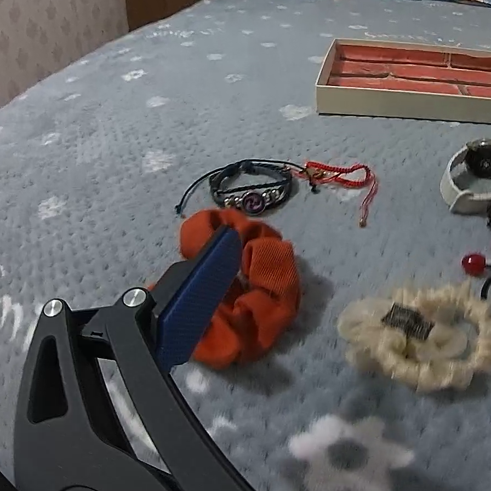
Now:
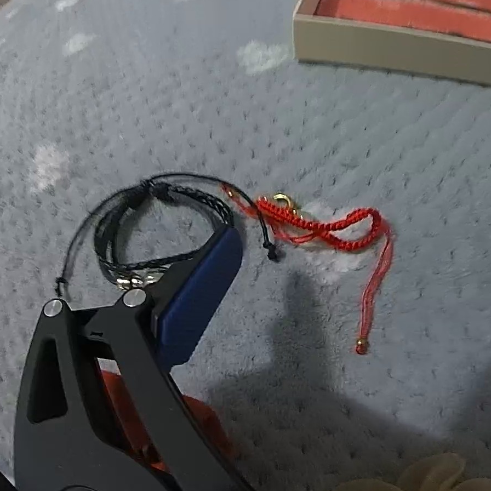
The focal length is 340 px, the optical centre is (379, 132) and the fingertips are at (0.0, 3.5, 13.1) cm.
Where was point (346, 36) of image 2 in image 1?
[347, 96]
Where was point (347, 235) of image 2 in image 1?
[352, 178]
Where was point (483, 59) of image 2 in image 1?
[434, 103]
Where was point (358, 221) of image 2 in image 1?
[357, 170]
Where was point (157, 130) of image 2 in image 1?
[238, 144]
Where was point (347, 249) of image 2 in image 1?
[353, 186]
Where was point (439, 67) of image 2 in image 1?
[405, 112]
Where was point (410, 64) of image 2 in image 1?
[387, 112]
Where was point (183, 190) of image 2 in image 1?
[263, 164]
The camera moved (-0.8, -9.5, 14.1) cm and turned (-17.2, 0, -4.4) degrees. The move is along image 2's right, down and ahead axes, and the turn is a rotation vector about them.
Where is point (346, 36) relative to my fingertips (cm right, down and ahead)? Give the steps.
Match in image 1: (347, 96)
Lens distortion: small
Without the rotation = (347, 96) rotated by (17.2, 0, 4.4) degrees = (352, -17)
Parallax in y = -17 − 36 = -53 px
Pixels from centre = -17 − 132 = -149 px
Depth = (focal length × move down − pixels from centre × move ahead) ÷ parallax = (340 × (-9.5) − (-149) × 14.1) ÷ (-53) = (-3230 − (-2100.9)) ÷ (-53) = -1129.1 ÷ (-53) = 21.3 cm
Right of the camera ≈ -2.1 cm
Down from the camera ≈ -6.2 cm
From the fingertips = (right, down, depth) − fingertips = (-2.1, -6.2, 21.3) − (0.0, 3.5, 13.1) = (-2.1, -9.7, 8.2) cm
Between the fingers? no
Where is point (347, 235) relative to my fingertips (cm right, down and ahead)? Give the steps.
Match in image 1: (352, 178)
Lens distortion: small
Without the rotation = (352, 178) rotated by (17.2, 0, 4.4) degrees = (352, 73)
Parallax in y = 73 − 235 = -162 px
Pixels from centre = 73 − 132 = -59 px
Depth = (focal length × move down − pixels from centre × move ahead) ÷ parallax = (340 × (-9.5) − (-59) × 14.1) ÷ (-162) = (-3230 − (-831.9)) ÷ (-162) = -2398.1 ÷ (-162) = 14.8 cm
Right of the camera ≈ -1.5 cm
Down from the camera ≈ 4.7 cm
From the fingertips = (right, down, depth) − fingertips = (-1.5, 4.7, 14.8) − (0.0, 3.5, 13.1) = (-1.5, 1.2, 1.7) cm
Between the fingers? maybe
